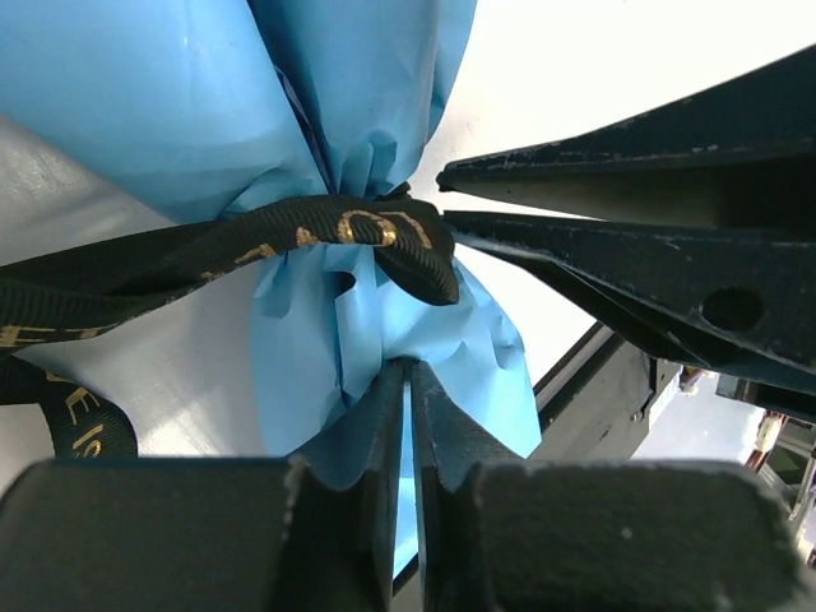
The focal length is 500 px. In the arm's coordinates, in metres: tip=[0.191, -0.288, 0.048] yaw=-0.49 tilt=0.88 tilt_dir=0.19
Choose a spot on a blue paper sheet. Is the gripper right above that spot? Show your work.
Blue paper sheet: pixel (166, 94)
Going straight down, the gripper lands at: (336, 336)
Gap right in the picture ≈ -0.061 m
Gap up in the picture ≈ 0.074 m
Picture right, in the arm's axes = (cos(yaw), sin(yaw)) = (cos(-0.49), sin(-0.49)) = (0.882, -0.471)
Picture up, in the arm's axes = (-sin(yaw), cos(yaw)) = (0.471, 0.882)
Move = gap right × picture right + gap up × picture up = -0.061 × (0.882, -0.471) + 0.074 × (0.471, 0.882) = (-0.019, 0.094) m
New position = tip + move = (0.191, -0.288) + (-0.019, 0.094) = (0.172, -0.194) m
Length of the move = √((-0.019)² + 0.094²) = 0.096 m
Lined up (within 0.02 m)? 0.096 ≥ 0.02, so no
